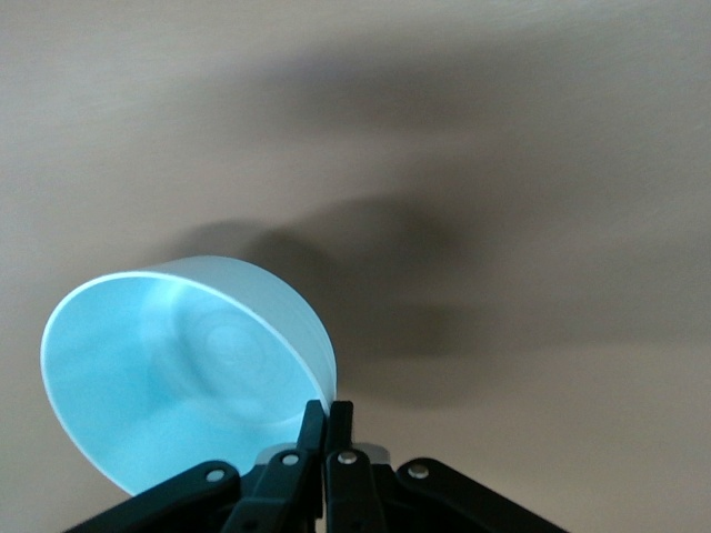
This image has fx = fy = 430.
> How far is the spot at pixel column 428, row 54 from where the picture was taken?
13.6 centimeters
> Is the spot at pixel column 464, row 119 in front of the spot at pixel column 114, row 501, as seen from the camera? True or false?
true
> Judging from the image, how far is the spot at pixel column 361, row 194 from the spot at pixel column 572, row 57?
8.1 centimeters
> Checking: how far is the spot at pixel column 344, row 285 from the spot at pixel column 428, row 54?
9.4 centimeters
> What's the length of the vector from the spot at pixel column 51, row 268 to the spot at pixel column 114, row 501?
21.0 centimeters
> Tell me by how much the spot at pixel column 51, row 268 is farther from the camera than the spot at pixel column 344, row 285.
4.2 centimeters
